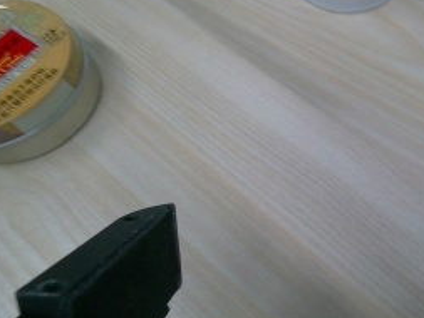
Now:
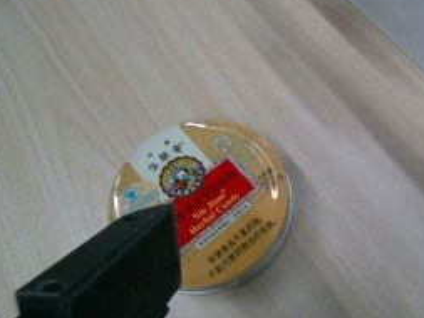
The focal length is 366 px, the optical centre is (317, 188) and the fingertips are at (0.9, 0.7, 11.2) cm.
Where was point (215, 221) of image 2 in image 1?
out of view
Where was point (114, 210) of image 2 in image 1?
out of view
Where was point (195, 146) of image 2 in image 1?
out of view
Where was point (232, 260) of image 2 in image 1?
[17, 105]
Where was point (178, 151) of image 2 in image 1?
out of view
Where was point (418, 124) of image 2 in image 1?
out of view
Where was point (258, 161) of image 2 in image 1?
[42, 25]
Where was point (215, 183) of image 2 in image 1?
out of view
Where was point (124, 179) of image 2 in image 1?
out of view
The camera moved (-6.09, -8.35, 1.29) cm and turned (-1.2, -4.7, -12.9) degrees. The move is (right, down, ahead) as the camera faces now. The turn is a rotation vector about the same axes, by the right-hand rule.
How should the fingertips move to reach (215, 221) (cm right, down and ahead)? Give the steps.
Match in image 1: out of view, so can't triangulate
Depth ≈ 13.6 cm
Right of the camera = (x − centre x) × depth / focal length = (215 − 317) × 13.6 / 366 = -3.8 cm
Down from the camera = (y − centre y) × depth / focal length = (221 − 188) × 13.6 / 366 = 1.2 cm
Offset = (right, down, depth) − fingertips = (-3.8, 1.2, 13.6) − (0.9, 0.7, 11.2) = (-4.7, 0.5, 2.4) cm
Between the fingers? no
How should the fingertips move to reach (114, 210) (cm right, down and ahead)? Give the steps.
Match in image 1: out of view, so can't triangulate
Depth ≈ 13.8 cm
Right of the camera = (x − centre x) × depth / focal length = (114 − 317) × 13.8 / 366 = -7.7 cm
Down from the camera = (y − centre y) × depth / focal length = (210 − 188) × 13.8 / 366 = 0.8 cm
Offset = (right, down, depth) − fingertips = (-7.7, 0.8, 13.8) − (0.9, 0.7, 11.2) = (-8.6, 0.1, 2.6) cm
Between the fingers? no
